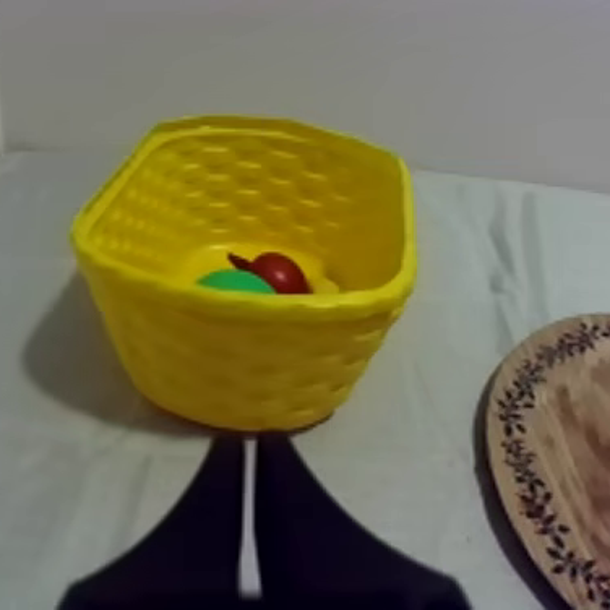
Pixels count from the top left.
For this image, determine the depth of the basket at (249, 360).
Options: 63 centimetres | 32 centimetres | 16 centimetres
32 centimetres
Please work out how wide the basket at (249, 360) is.
Options: 17 centimetres | 34 centimetres
17 centimetres
